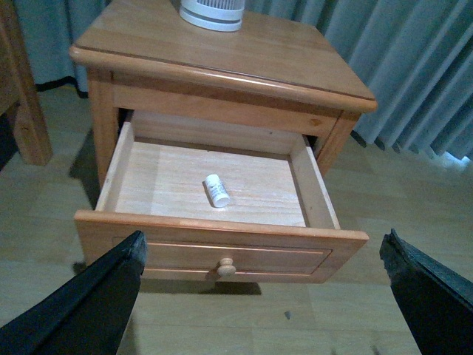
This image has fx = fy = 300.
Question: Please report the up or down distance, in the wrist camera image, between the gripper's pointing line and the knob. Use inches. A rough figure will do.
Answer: 8 down

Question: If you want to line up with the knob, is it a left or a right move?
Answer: left

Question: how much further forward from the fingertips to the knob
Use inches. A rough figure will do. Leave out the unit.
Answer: 8

